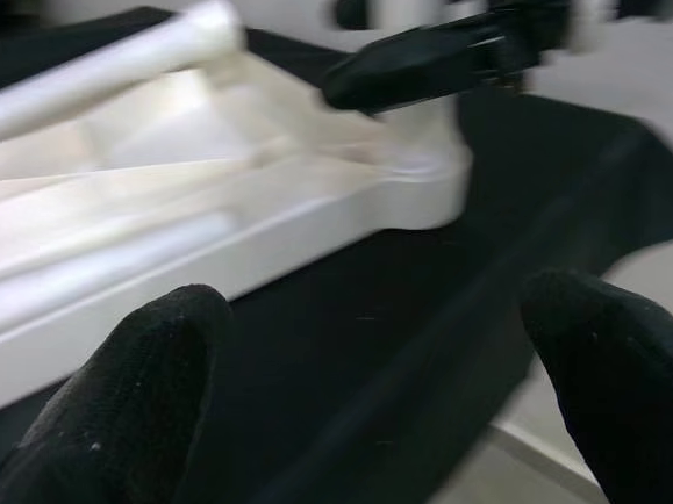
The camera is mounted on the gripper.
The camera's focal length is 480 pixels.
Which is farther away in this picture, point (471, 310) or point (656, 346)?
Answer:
That would be point (471, 310).
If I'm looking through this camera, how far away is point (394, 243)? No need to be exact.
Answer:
Point (394, 243) sits about 30cm away.
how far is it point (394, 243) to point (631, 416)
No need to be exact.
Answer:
My estimate is 23cm.
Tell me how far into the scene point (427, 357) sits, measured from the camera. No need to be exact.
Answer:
Estimated at 24cm.
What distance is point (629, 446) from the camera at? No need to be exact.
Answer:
About 7cm from the camera.
